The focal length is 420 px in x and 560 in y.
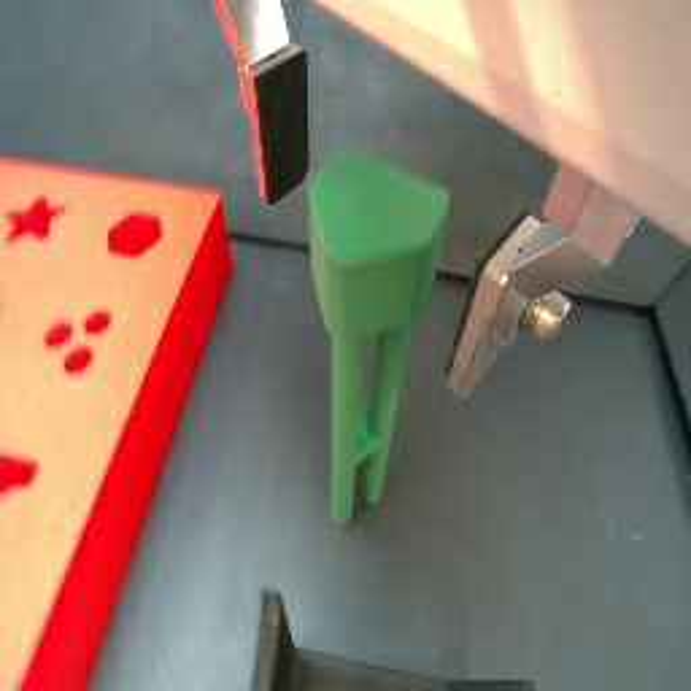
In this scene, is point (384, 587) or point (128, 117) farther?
point (128, 117)

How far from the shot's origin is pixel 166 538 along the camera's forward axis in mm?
228

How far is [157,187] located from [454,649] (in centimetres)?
28.0

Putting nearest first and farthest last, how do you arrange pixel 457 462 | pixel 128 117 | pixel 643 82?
pixel 643 82 < pixel 457 462 < pixel 128 117

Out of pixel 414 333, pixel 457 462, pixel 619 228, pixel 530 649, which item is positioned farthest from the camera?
pixel 414 333

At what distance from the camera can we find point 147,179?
33.8 centimetres

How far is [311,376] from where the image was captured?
0.279 meters

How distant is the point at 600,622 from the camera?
0.688ft

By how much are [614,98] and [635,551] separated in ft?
0.757

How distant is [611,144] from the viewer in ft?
0.216

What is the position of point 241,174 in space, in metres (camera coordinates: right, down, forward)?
(-0.074, -0.102, 0.327)

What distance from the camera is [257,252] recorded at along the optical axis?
1.098 feet

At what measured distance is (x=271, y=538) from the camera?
228 mm

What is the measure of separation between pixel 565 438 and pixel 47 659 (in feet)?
0.908

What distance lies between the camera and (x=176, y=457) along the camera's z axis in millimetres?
250

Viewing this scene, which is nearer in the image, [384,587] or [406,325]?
[406,325]

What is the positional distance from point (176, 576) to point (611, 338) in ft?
0.997

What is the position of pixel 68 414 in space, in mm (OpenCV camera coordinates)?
(-132, 24, 205)

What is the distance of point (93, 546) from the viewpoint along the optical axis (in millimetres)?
187

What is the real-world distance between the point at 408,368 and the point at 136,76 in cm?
27.1

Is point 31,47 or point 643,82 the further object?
point 31,47

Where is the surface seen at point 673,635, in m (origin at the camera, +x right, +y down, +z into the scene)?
(0.166, 0.106, 0.207)
